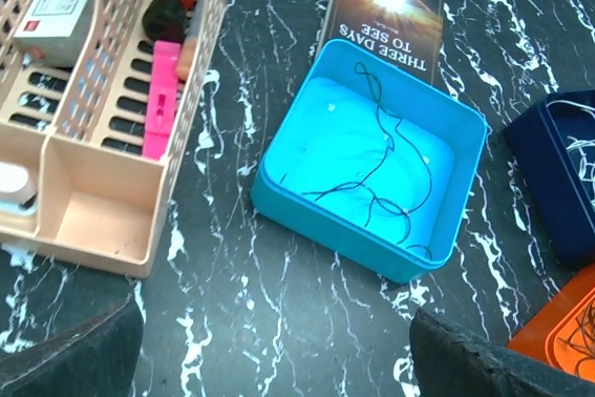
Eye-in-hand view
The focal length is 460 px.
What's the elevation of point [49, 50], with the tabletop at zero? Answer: 3.3 cm
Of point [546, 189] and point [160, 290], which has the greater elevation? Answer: point [546, 189]
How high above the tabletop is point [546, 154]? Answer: 3.9 cm
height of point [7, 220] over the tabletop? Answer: 3.2 cm
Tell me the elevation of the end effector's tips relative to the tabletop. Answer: 24.2 cm
